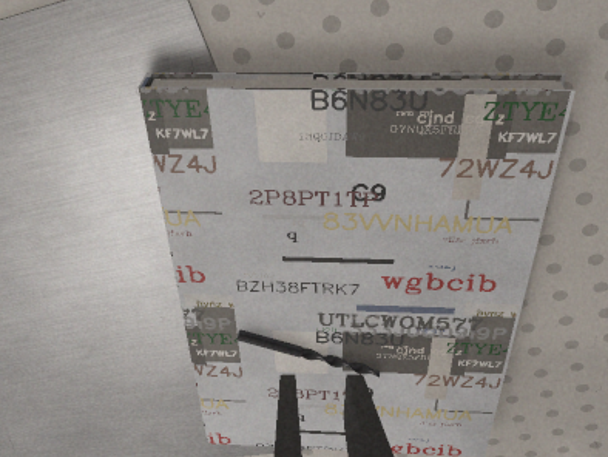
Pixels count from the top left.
Which one is deeper in the image, the surface at (x=474, y=199) or the surface at (x=303, y=440)?
Answer:
The surface at (x=303, y=440).
Please report the distance between the lens and the surface at (x=33, y=212).
Answer:
25.4 centimetres.
what's the real distance the surface at (x=138, y=206) to the book @ (x=354, y=241)
Answer:
8.4 centimetres.
Judging from the image, how far is the surface at (x=593, y=366) from the surface at (x=303, y=440)?
Answer:
13.8 centimetres.
What's the camera's distance to the book @ (x=354, y=241)?
Answer:
23.8 centimetres.
What's the length of the vector from the surface at (x=81, y=216) to the surface at (x=303, y=335)?
Answer:
10.3 centimetres.
Estimate the camera's range to the surface at (x=81, y=216).
Answer:
25.4 centimetres.
